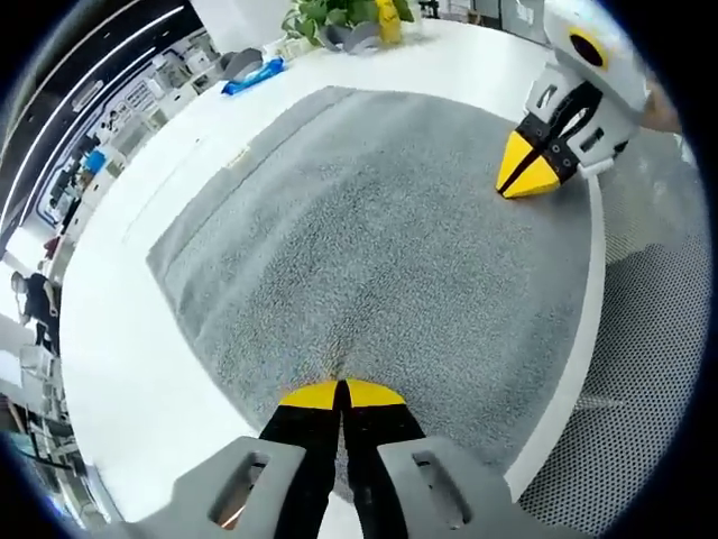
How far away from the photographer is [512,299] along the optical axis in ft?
0.393

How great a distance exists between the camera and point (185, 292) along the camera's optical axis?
0.174 m

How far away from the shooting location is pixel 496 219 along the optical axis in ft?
0.465

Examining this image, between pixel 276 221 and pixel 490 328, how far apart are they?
0.168 m

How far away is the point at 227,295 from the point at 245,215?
7.6 cm

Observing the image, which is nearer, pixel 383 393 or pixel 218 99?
pixel 383 393

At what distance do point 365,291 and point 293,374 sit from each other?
2.59 inches

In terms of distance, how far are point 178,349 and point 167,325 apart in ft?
0.103

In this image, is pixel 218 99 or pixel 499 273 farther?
pixel 218 99

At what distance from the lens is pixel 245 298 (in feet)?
0.513

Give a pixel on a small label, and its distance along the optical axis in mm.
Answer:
(237, 160), 244 mm

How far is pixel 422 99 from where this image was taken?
0.740 feet

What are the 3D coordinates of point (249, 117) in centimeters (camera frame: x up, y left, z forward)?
(25.4, 16.5, 30.3)

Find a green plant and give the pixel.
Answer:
(336,18)

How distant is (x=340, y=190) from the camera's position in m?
0.178

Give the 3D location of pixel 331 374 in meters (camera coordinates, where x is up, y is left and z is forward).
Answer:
(-0.057, 0.010, 0.124)

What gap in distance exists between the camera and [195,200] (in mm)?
231

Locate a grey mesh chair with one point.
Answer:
(645, 359)

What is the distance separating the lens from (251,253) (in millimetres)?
171

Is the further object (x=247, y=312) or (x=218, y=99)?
(x=218, y=99)
